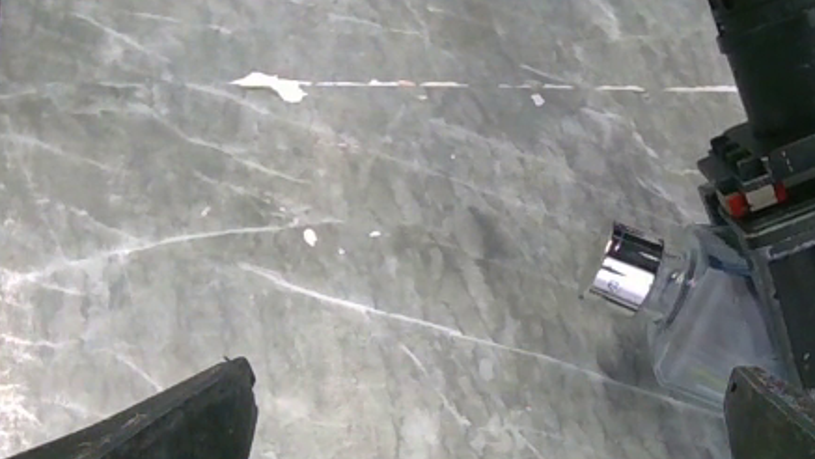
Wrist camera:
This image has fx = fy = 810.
From the fingertips, the distance to the bottle at (685, 288) comes to 16 centimetres.
Relative to the gripper, the silver cap is on the right.
The silver cap lies ahead of the gripper tips, along the gripper axis, by 12 centimetres.
